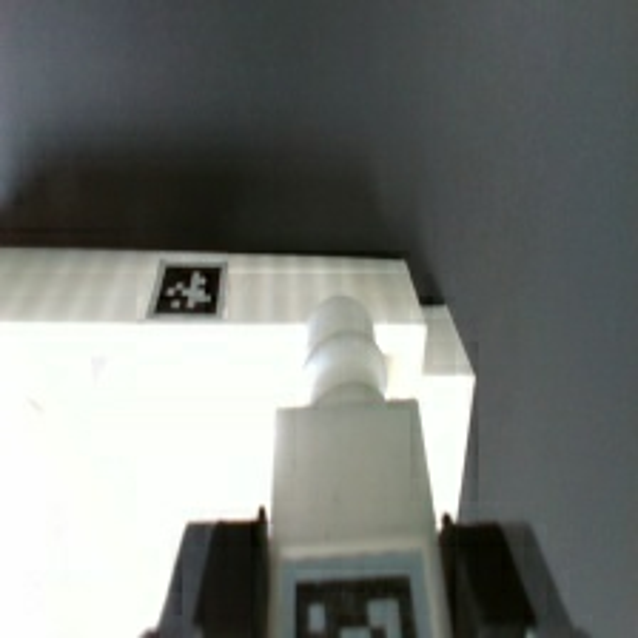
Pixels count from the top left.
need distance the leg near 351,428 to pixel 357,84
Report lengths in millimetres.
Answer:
92 millimeters.
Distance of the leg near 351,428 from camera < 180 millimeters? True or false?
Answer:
True.
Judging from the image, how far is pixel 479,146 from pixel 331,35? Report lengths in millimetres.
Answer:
61 millimeters.
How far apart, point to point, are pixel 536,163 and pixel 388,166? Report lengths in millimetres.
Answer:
59 millimeters.
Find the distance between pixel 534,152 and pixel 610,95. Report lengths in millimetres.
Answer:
30 millimeters.
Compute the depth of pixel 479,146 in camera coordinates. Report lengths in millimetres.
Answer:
171 millimeters.
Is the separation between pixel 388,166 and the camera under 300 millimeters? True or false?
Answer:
True.
